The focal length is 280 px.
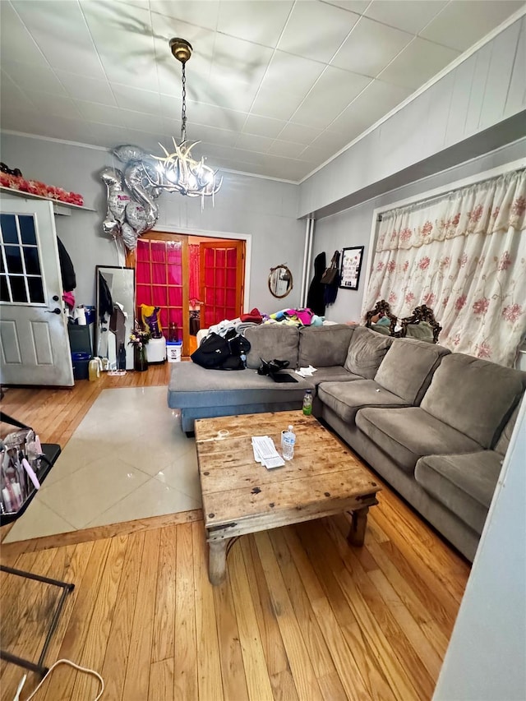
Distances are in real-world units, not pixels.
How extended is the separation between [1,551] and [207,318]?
4.53m

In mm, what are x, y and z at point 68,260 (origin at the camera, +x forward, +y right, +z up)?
(3500, -2400, 1106)

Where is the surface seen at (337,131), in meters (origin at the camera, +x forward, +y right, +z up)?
(2.89, 0.76, 2.24)

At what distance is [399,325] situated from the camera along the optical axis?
297 centimetres

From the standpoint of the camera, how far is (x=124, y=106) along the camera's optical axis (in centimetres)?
271

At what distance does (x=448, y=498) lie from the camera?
57.9 inches

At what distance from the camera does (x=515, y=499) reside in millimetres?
607

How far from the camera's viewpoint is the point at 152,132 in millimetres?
3201

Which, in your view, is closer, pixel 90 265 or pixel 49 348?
pixel 49 348

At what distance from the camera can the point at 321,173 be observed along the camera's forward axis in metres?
3.75

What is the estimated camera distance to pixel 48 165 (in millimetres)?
3520

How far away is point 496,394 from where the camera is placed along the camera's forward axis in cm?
179

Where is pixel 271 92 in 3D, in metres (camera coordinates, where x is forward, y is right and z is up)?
(2.38, 0.07, 2.17)

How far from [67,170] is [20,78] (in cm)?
123

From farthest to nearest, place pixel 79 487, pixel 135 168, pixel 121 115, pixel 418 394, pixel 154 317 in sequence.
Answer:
pixel 154 317
pixel 135 168
pixel 121 115
pixel 418 394
pixel 79 487

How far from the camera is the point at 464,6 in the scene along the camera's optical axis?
1542mm

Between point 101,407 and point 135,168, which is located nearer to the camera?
point 101,407

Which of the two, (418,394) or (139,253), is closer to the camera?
(418,394)

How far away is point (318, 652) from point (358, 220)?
12.8ft

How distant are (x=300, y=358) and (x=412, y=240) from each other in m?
1.63

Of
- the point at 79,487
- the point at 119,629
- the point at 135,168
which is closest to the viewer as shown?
the point at 119,629

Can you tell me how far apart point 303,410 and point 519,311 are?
1.65 metres

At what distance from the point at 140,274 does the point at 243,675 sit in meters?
4.51
